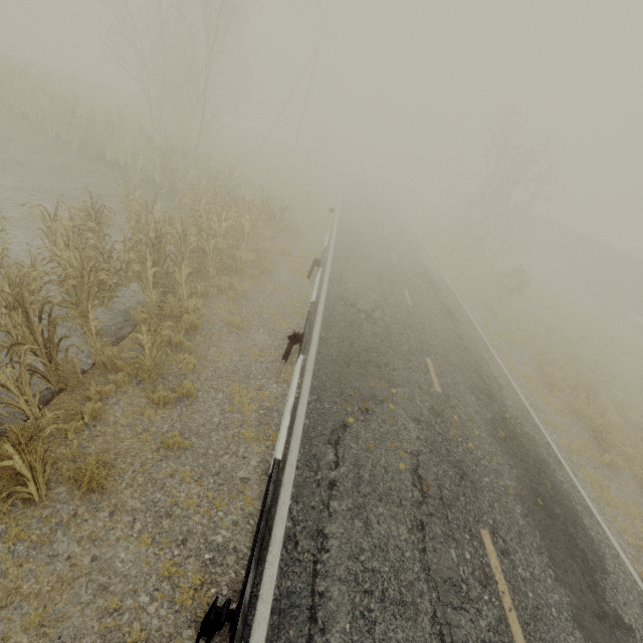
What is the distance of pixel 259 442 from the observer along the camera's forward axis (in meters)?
5.74

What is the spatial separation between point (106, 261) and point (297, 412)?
509 centimetres

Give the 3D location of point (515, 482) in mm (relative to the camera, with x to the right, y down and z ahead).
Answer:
(4259, 3532, 7043)

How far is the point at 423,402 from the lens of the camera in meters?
8.12

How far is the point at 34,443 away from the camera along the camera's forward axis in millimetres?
4176

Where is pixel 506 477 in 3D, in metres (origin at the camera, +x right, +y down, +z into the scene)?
(4.07, 3.43, 7.06)

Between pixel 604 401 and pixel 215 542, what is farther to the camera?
pixel 604 401

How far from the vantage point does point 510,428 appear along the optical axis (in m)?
8.74

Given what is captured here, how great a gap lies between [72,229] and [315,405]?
6.63 m

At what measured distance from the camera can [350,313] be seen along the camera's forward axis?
10.6 m

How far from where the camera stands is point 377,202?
106ft

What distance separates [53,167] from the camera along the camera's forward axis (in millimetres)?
12234

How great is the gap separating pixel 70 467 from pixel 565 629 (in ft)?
24.3

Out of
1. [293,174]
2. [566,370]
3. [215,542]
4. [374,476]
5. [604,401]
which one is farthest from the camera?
[293,174]

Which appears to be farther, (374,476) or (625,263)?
(625,263)

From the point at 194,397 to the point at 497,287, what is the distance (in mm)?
22047

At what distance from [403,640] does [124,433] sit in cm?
477

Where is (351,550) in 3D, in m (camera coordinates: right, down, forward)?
(0.43, 3.32, 4.66)

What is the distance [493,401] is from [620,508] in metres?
3.66

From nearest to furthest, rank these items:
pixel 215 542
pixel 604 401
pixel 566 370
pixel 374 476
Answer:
pixel 215 542, pixel 374 476, pixel 604 401, pixel 566 370

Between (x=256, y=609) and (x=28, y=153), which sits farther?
(x=28, y=153)

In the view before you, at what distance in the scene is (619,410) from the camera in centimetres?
1276

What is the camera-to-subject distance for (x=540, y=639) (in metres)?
4.59
